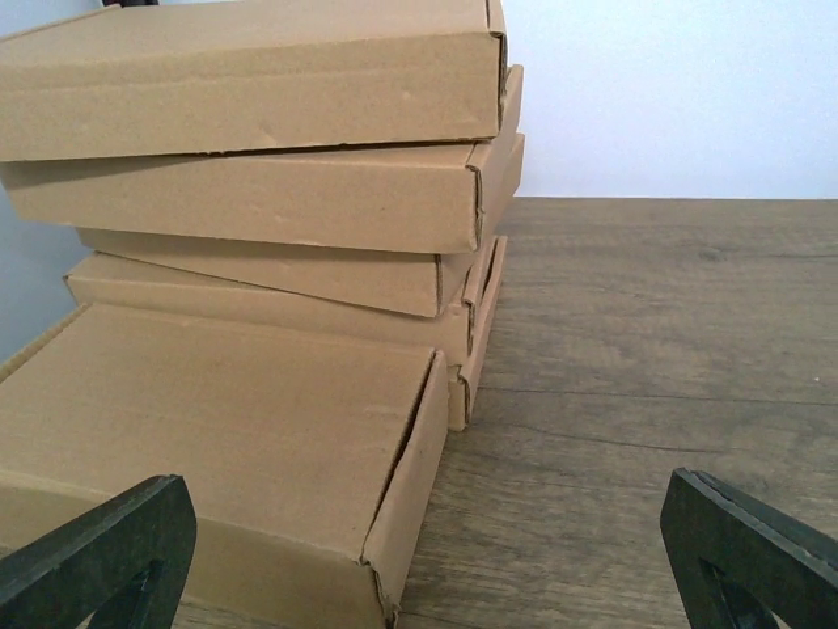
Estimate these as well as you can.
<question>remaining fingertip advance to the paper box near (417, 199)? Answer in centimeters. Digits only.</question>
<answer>9.9</answer>
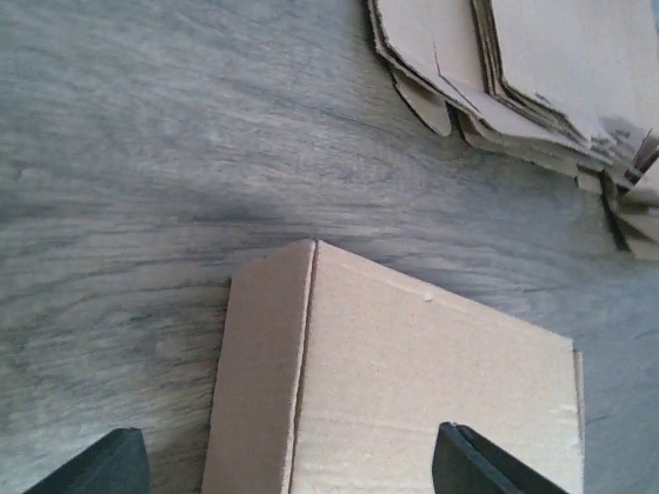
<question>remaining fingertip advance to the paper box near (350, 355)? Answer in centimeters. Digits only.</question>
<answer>5.7</answer>
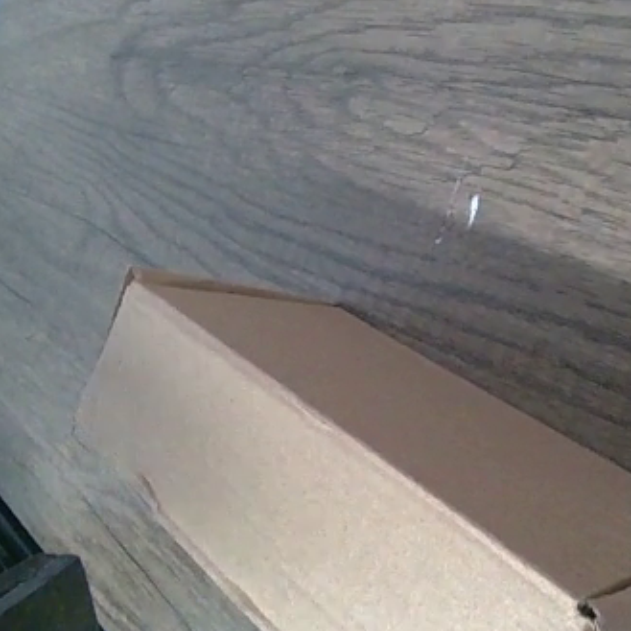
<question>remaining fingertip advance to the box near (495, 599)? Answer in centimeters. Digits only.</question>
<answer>3.4</answer>
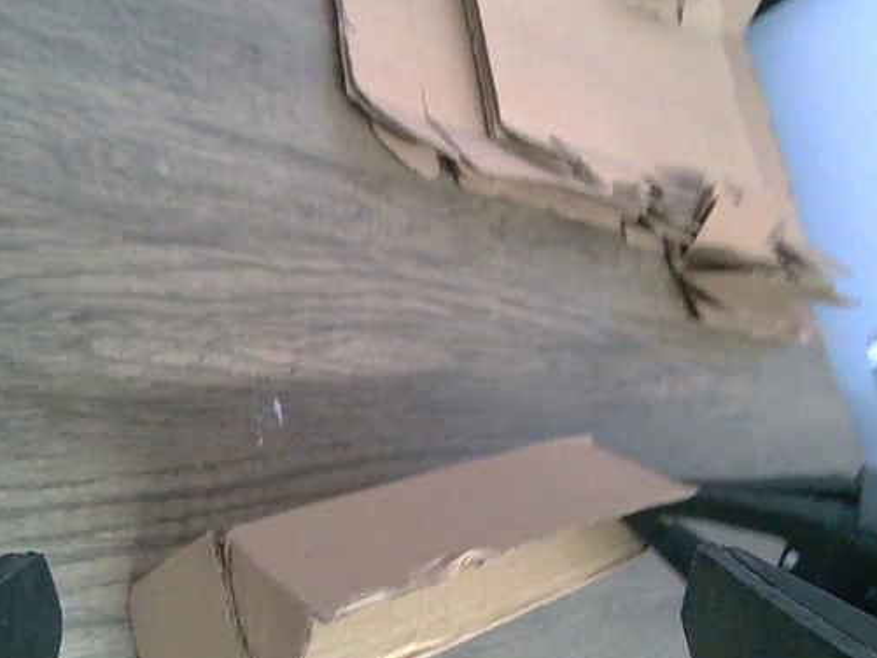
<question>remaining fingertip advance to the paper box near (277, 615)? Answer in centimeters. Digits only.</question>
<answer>5.5</answer>
